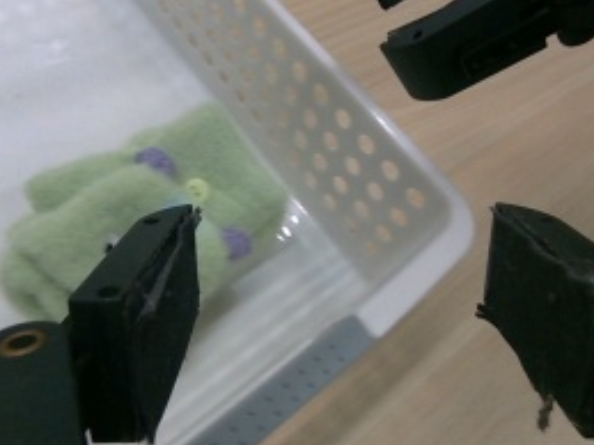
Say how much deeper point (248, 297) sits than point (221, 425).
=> About 10.4 cm
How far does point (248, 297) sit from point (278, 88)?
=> About 9.9 cm
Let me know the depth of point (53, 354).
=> About 6.6 cm
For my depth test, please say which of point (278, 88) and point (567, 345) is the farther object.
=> Point (278, 88)
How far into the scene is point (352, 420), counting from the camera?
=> About 22.0 cm
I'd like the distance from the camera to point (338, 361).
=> About 14.6 cm
